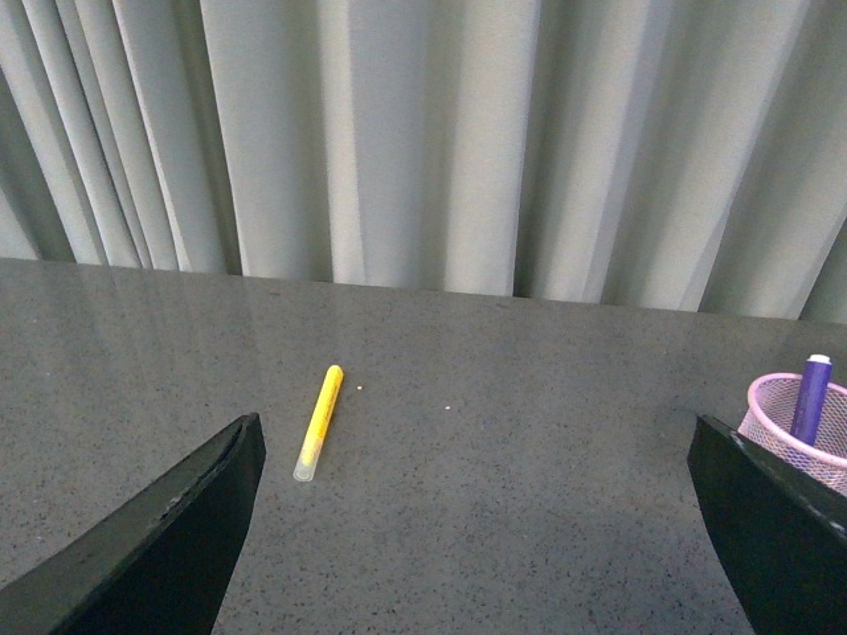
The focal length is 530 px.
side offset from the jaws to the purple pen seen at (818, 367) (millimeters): 271 right
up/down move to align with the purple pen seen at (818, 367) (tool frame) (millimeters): 141 down
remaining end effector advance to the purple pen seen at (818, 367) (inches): 9
